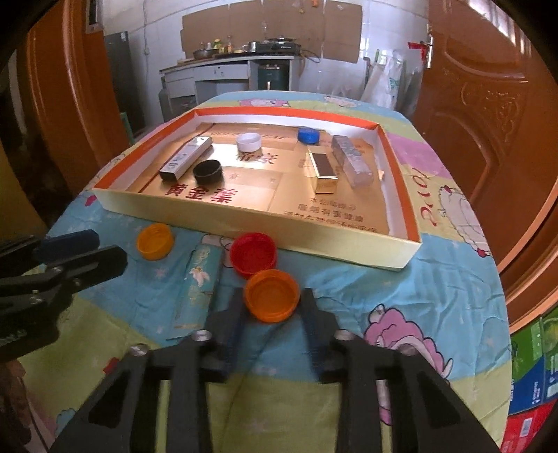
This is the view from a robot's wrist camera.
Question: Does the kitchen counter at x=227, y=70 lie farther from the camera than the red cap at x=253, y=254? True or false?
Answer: True

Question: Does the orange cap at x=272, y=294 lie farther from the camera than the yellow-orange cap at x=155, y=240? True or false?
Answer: False

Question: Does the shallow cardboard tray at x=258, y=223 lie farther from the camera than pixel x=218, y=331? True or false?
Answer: True

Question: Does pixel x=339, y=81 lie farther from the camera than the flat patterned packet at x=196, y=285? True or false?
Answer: True

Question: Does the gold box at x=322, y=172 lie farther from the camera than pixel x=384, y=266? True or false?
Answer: True

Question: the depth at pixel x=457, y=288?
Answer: 12.4 centimeters

